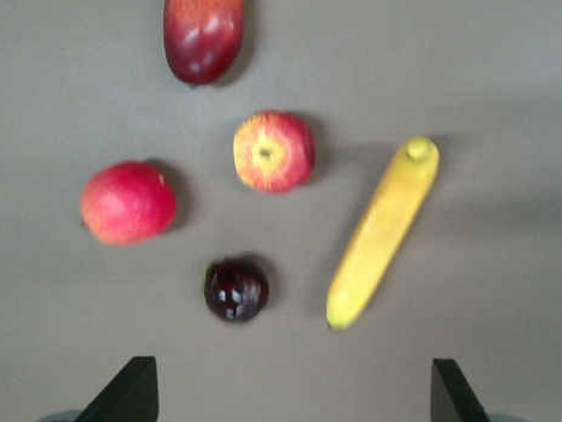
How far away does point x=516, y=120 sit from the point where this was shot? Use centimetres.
Approximately 38.8 cm.
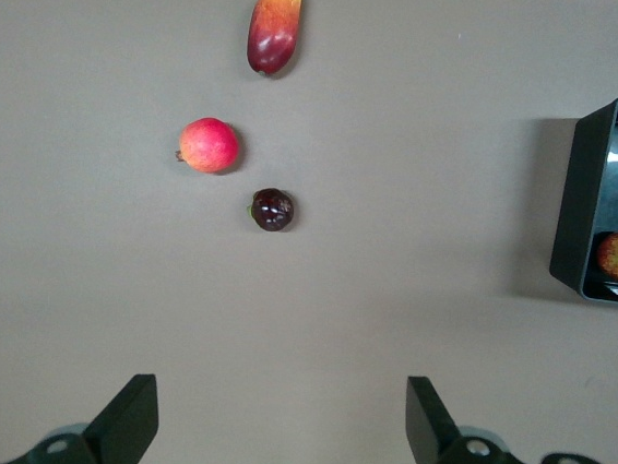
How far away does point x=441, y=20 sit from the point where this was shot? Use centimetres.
Approximately 58.5 cm.
